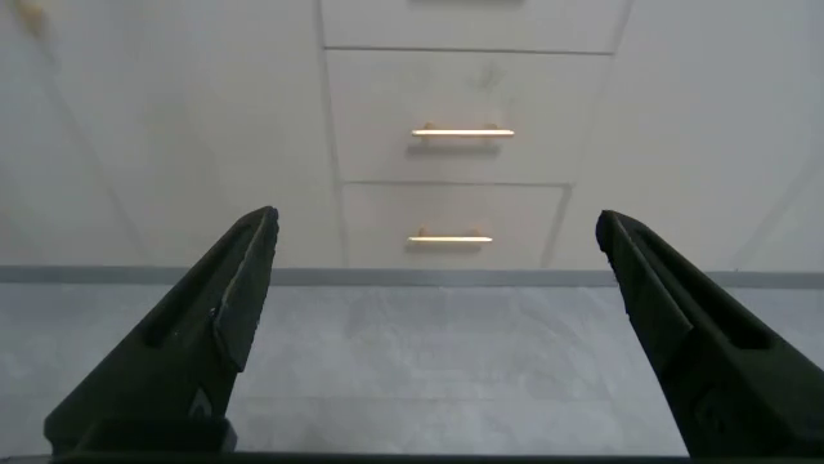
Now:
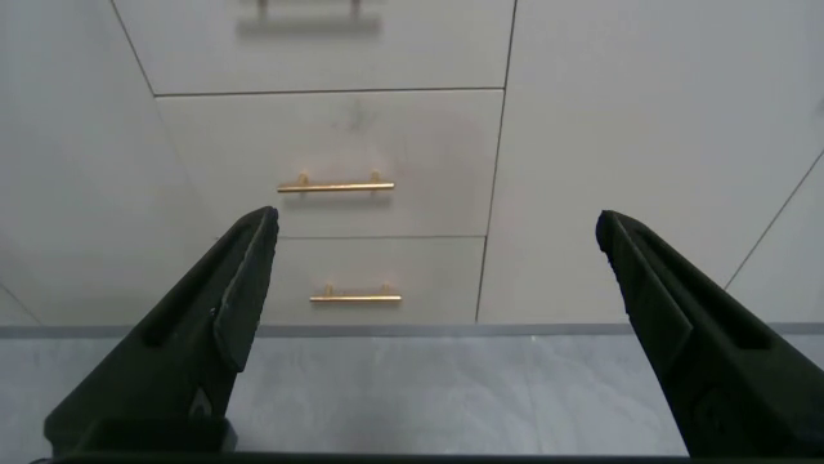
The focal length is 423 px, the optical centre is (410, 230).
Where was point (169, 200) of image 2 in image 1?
[307, 144]
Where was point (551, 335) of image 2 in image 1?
[600, 284]
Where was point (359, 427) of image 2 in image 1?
[447, 354]
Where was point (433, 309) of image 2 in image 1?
[505, 257]
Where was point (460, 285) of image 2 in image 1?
[535, 232]
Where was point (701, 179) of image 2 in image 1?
[747, 140]
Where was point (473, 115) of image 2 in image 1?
[583, 76]
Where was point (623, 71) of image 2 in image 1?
[705, 45]
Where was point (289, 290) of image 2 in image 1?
[385, 235]
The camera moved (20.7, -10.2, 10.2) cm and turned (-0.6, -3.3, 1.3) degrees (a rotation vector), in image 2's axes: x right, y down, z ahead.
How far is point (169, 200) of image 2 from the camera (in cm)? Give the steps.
Same point in image 1: (307, 144)
Lens distortion: small
With the camera's turn undone = (307, 144) rotated by (0.6, 3.3, -1.3) degrees = (330, 143)
Parallax in x = 330 - 169 = 161 px
Pixels from centre = 330 - 410 = -80 px
Depth = (focal length · move right - pixels from centre · move ahead) / parallax = (423 · 20.7 - (-80) · 10.2) / 161 = (8756.1 - (-816)) / 161 = 9572.1 / 161 = 59.5 cm
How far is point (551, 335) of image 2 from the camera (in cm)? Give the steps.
Same point in image 1: (600, 284)
Lens distortion: small
With the camera's turn undone = (600, 284) rotated by (0.6, 3.3, -1.3) degrees = (631, 276)
Parallax in x = 631 - 551 = 80 px
Pixels from centre = 631 - 410 = 221 px
Depth = (focal length · move right - pixels from centre · move ahead) / parallax = (423 · 20.7 - 221 · 10.2) / 80 = (8756.1 - 2254.2) / 80 = 6501.9 / 80 = 81.3 cm
